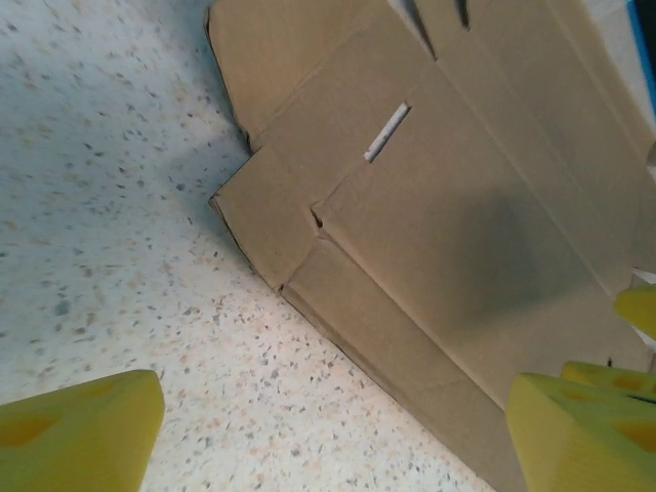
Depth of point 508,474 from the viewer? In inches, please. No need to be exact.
About 10 in.

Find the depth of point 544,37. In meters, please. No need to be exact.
About 0.38 m.

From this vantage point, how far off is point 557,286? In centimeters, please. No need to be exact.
About 31 cm.

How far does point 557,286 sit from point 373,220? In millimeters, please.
About 184 mm.

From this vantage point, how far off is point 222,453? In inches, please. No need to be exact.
About 6 in.

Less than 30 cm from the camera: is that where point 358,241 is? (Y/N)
Y.

